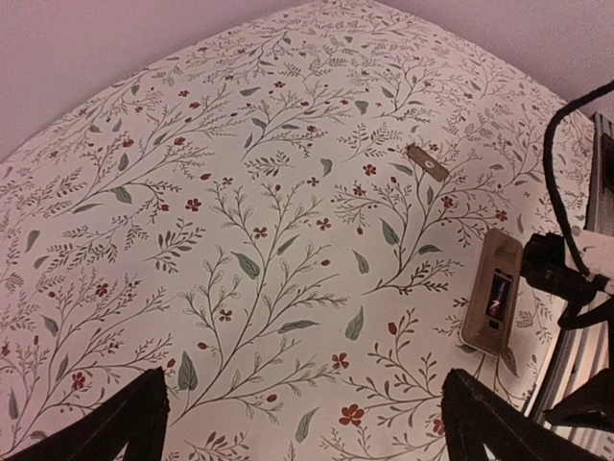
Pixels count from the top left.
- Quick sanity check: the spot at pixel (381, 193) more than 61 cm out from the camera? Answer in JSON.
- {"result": false}
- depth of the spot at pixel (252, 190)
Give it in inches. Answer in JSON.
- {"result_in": 13.4}
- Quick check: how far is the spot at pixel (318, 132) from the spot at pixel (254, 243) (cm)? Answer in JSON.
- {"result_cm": 17.2}
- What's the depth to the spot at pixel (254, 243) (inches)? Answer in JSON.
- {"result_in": 12.0}
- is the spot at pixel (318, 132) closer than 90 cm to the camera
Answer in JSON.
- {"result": true}
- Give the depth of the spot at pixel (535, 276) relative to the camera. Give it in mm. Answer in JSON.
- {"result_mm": 159}
